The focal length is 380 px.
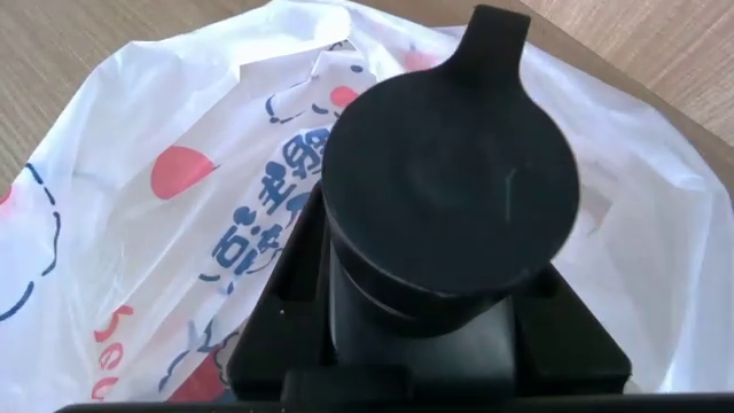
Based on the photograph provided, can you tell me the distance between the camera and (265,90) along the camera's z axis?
13.6cm

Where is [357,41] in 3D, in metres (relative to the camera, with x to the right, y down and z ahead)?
(-0.002, -0.056, 0.127)

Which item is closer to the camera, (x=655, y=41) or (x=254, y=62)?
(x=254, y=62)

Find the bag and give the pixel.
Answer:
(149, 218)

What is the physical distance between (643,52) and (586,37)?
4.0cm

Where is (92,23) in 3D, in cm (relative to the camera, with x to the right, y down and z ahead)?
(-19.3, -13.1, 26.4)

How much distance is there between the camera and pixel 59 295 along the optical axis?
0.355 feet

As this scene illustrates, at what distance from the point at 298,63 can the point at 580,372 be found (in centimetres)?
12.1

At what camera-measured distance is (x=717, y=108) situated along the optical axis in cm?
25.6

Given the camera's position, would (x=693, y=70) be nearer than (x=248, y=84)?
No

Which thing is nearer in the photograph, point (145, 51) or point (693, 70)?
point (145, 51)

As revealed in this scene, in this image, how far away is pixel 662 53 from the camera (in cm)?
25.6

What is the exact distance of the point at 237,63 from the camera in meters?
0.13

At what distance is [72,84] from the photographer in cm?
24.5

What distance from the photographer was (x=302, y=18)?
12.9 cm

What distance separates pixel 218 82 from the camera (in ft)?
0.44

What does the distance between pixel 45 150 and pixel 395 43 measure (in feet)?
0.38

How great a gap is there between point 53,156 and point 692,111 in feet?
1.22
